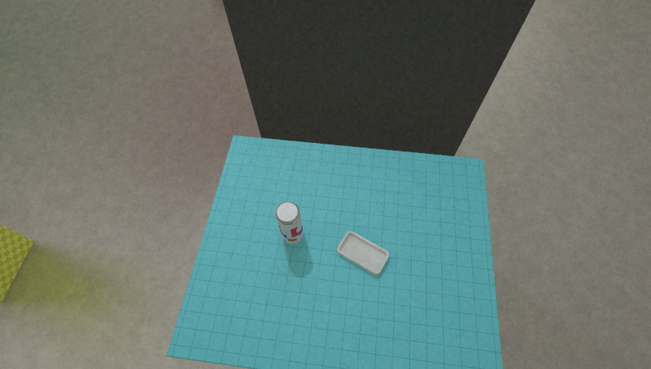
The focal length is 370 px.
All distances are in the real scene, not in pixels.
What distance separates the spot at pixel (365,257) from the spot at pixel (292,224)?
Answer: 20.8 cm
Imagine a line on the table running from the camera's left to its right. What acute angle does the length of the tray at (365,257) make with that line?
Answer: 32°
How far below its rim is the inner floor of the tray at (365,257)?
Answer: 0.9 cm
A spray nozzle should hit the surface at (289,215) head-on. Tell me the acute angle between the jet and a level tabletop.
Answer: 90°
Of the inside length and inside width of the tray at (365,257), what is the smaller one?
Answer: 5.3 cm
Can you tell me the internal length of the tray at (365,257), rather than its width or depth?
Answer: 10.4 cm
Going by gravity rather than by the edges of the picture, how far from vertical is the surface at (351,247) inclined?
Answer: 90°
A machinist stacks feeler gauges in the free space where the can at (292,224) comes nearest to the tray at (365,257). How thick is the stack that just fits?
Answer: 8.9 cm
